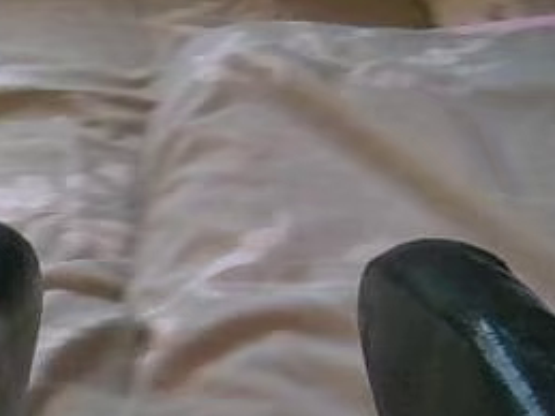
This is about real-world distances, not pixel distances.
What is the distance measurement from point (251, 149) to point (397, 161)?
0.080 meters

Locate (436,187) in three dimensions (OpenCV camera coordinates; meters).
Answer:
(0.081, -0.010, 0.473)

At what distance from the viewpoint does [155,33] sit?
757 mm

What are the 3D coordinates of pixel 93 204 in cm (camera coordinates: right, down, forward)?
(-12.5, -0.2, 57.9)

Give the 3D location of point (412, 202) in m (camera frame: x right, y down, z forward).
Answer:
(0.068, -0.002, 0.465)

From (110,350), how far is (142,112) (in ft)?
0.792

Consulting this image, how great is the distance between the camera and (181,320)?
0.393 metres

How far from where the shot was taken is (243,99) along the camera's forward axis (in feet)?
1.744

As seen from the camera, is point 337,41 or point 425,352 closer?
point 425,352

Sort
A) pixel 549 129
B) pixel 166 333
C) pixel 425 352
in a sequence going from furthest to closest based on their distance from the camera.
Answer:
pixel 549 129 → pixel 166 333 → pixel 425 352

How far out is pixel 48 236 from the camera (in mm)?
549

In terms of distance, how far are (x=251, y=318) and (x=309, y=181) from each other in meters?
0.110

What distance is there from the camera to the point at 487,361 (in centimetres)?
7.6

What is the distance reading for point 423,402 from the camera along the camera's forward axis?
0.298 ft

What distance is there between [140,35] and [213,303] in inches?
16.28

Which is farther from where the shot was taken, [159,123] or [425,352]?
[159,123]

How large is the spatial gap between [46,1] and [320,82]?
351 millimetres

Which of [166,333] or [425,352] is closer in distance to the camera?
[425,352]

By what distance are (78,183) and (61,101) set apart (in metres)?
0.100

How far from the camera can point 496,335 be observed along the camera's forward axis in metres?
0.079

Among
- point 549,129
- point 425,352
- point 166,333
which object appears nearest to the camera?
point 425,352

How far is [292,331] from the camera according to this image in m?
0.387

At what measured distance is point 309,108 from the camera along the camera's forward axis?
0.521m
